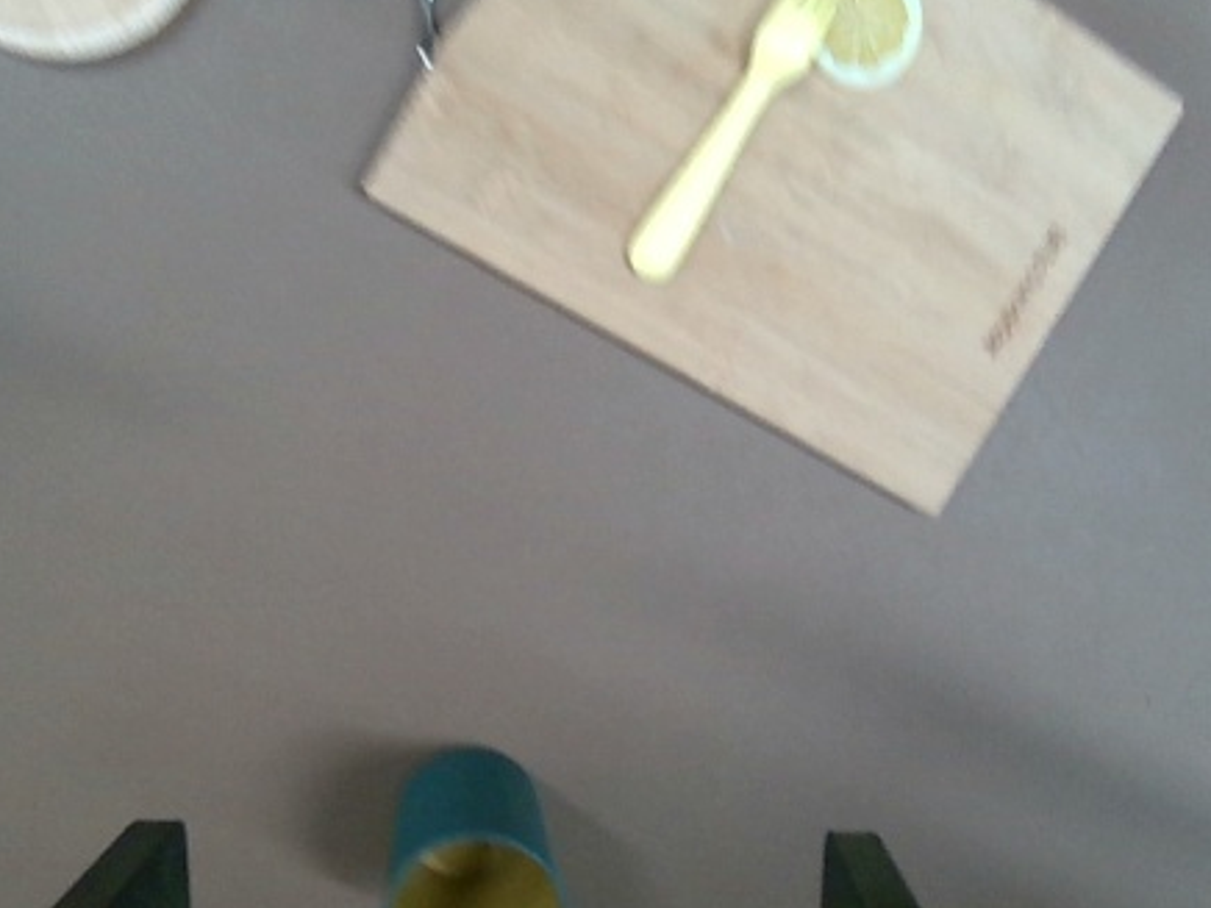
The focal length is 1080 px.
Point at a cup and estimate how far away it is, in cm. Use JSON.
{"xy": [476, 901], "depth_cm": 53.3}
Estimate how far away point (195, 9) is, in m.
0.476
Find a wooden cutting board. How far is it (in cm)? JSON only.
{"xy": [904, 234], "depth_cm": 52.6}
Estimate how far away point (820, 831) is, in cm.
60.3
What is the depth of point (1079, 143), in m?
0.529
